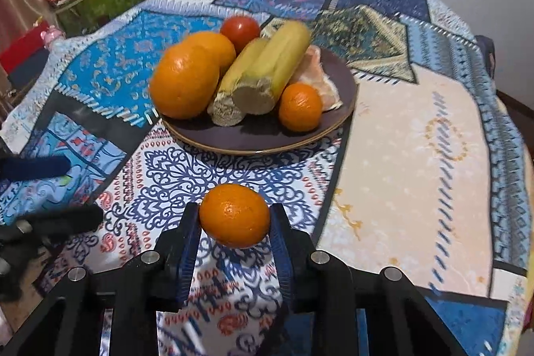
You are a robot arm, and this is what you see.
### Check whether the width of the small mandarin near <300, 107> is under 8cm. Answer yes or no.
Yes

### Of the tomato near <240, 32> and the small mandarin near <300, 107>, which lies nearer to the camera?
The small mandarin

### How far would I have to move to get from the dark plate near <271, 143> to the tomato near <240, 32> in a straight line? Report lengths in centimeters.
Around 14.5cm

